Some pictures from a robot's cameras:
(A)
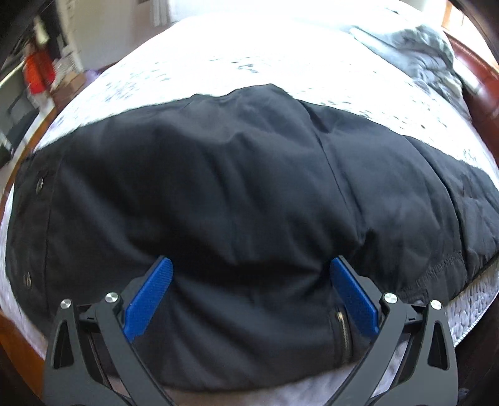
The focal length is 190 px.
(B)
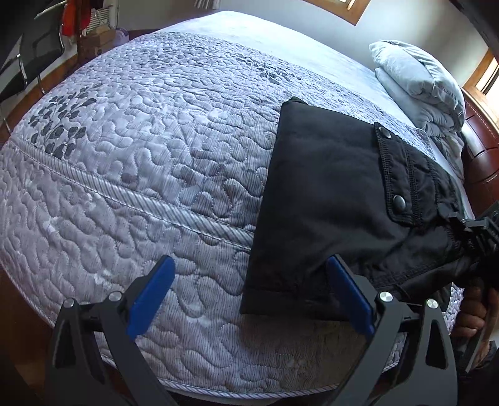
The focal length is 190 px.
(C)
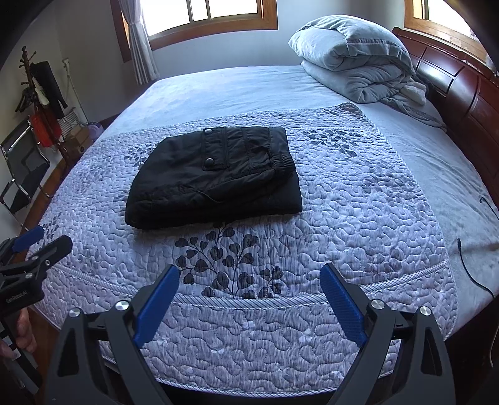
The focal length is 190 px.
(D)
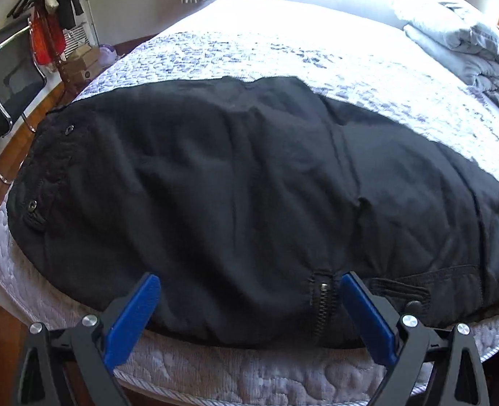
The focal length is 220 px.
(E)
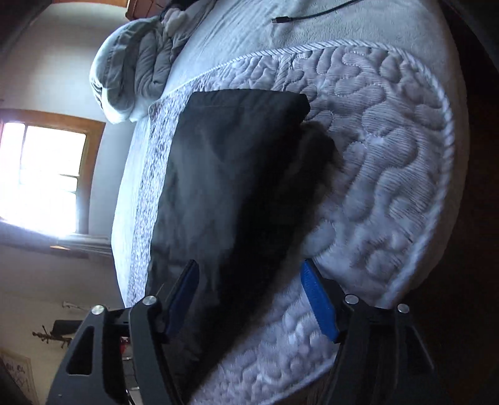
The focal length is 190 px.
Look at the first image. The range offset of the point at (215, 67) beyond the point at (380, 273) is twenty centimetres.
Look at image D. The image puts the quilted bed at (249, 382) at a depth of twelve centimetres.
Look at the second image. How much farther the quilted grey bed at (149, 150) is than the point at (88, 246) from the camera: six centimetres.
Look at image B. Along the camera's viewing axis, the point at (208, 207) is eighteen centimetres out.
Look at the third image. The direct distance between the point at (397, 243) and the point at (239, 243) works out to thirty centimetres.
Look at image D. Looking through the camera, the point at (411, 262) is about twelve centimetres away.
